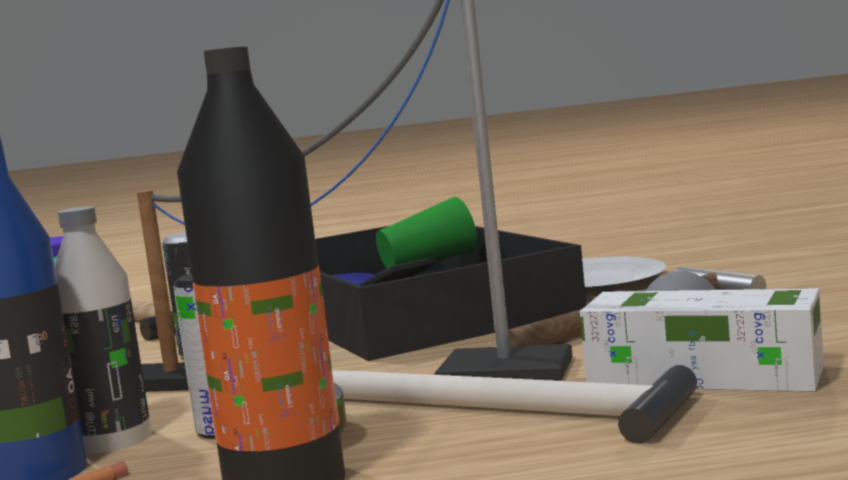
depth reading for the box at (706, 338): 90.2 centimetres
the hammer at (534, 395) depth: 89.0 centimetres
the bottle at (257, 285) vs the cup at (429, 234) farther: the cup
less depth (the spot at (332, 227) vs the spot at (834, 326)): the spot at (834, 326)
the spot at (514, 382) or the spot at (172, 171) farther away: the spot at (172, 171)
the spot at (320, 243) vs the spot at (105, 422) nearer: the spot at (105, 422)
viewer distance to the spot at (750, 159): 247.3 centimetres
